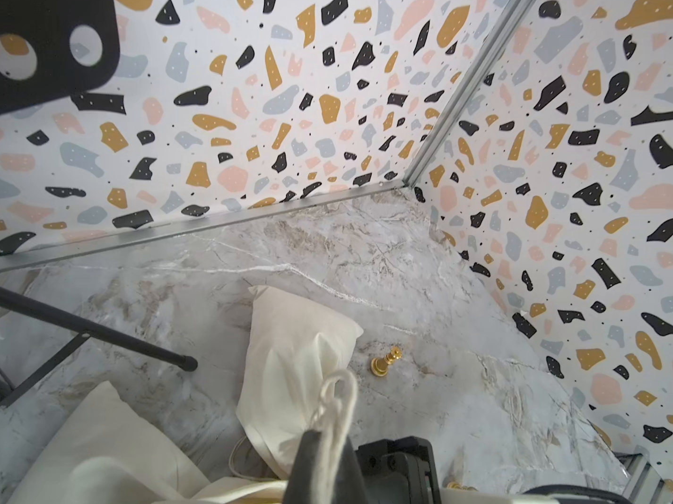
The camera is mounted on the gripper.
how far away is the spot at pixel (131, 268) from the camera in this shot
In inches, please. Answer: 18.9 inches
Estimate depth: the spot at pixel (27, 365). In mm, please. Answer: 369 millimeters
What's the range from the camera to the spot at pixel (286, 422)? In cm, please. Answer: 36.4 centimeters
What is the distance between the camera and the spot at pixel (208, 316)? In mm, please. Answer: 477 millimeters
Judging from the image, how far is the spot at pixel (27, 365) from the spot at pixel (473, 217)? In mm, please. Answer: 856 millimeters
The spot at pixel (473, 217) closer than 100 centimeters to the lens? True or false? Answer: True
